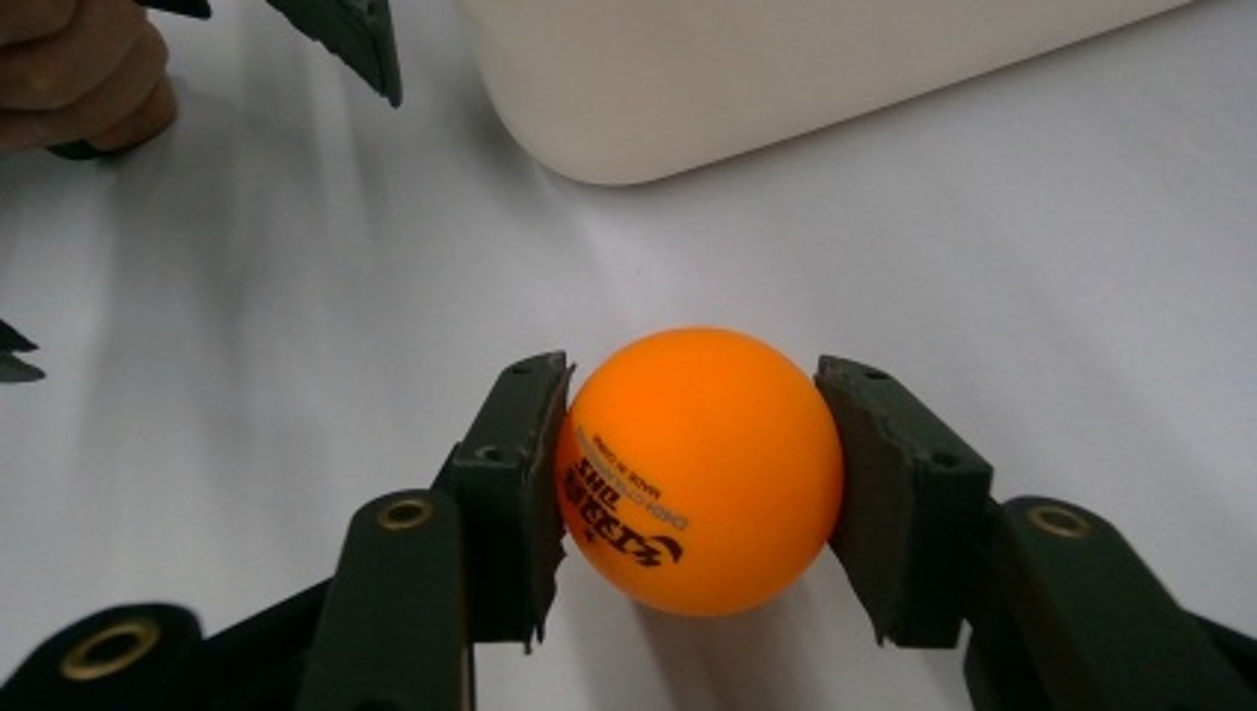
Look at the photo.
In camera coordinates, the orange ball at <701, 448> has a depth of 2.5 inches.
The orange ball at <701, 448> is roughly 1.3 inches across.
